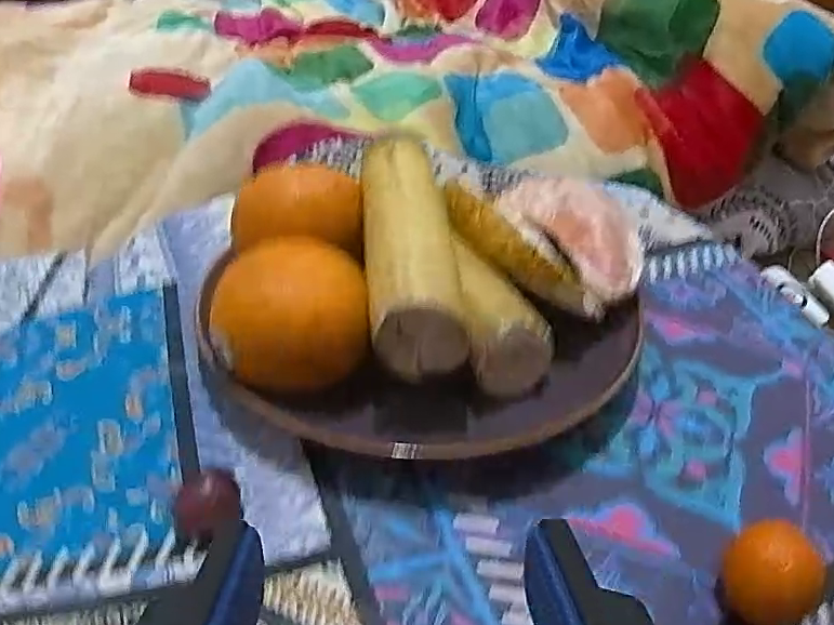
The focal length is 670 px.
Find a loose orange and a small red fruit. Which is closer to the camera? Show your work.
Loose orange: pixel (772, 574), depth: about 17.2 cm
Small red fruit: pixel (207, 501), depth: about 21.0 cm
Compare the depths: 17.2 < 21.0
Closer to the camera: loose orange
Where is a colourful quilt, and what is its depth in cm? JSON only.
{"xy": [395, 94], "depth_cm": 58.1}
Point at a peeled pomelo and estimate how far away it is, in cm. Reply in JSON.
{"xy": [584, 240], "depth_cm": 28.8}
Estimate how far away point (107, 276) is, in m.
0.436
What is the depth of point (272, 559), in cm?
20.9
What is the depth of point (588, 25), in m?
0.724
